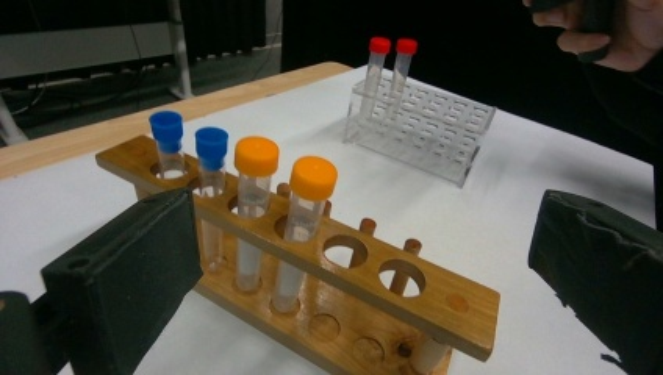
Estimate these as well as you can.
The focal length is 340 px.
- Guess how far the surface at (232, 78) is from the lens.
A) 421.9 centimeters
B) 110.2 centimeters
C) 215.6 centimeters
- C)
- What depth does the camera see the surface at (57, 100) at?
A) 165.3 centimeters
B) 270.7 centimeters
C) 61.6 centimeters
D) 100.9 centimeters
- A)
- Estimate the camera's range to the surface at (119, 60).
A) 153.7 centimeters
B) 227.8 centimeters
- A)
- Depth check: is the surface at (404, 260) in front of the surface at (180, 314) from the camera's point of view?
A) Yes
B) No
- A)
